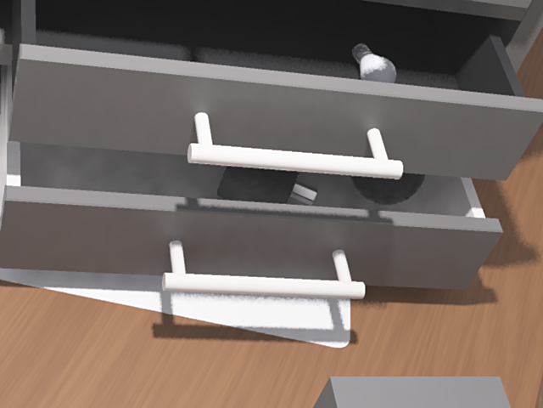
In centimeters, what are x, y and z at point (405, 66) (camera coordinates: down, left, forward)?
(-9.9, -9.6, 78.6)

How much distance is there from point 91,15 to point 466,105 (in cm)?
25.5

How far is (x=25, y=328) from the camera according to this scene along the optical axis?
68.0 centimetres

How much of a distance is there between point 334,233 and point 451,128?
0.100 meters

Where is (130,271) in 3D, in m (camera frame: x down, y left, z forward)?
(0.043, 0.091, 0.703)

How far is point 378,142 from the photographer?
668 millimetres

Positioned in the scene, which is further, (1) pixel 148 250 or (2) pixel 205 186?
(2) pixel 205 186

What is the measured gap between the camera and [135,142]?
65.2 cm

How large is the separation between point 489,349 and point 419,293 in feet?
0.208

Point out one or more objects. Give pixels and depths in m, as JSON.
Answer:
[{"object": "bulb", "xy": [373, 65], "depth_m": 0.740}]

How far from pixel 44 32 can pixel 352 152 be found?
0.213m

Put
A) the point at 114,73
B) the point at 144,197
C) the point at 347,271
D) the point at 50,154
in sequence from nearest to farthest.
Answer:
1. the point at 114,73
2. the point at 144,197
3. the point at 347,271
4. the point at 50,154

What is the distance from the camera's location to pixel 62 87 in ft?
2.006

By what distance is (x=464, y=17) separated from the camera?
78.5cm

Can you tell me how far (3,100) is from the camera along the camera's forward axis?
2.430 ft

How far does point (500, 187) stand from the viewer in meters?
0.893

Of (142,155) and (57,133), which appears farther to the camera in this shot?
(142,155)

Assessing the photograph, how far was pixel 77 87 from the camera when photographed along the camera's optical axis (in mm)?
613
